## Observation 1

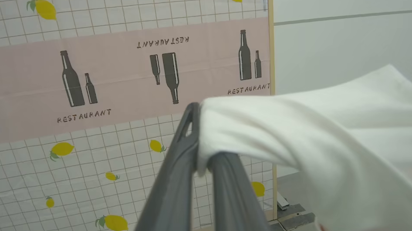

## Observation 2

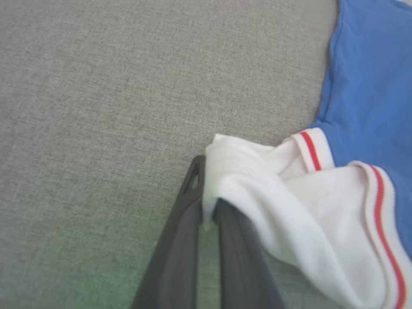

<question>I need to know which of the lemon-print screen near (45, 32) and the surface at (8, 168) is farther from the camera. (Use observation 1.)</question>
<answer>The surface at (8, 168) is further.</answer>
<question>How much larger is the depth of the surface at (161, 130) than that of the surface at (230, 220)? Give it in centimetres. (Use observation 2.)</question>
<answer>The surface at (161, 130) is farther by 5.1 centimeters.</answer>
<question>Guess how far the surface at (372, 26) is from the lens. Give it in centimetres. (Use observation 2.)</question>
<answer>The surface at (372, 26) sits about 19.1 centimeters away.</answer>
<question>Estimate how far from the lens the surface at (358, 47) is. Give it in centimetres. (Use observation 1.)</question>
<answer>The surface at (358, 47) sits about 110.2 centimeters away.</answer>
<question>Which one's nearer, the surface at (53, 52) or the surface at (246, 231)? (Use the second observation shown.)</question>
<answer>The surface at (246, 231) is in front.</answer>
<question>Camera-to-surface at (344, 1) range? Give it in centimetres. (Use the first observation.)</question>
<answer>It's 99.7 centimeters away.</answer>
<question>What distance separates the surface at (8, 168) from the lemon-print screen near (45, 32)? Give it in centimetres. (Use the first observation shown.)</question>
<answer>That's roughly 47.9 centimeters.</answer>
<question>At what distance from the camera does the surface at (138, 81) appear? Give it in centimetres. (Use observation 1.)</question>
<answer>About 69.4 centimeters from the camera.</answer>
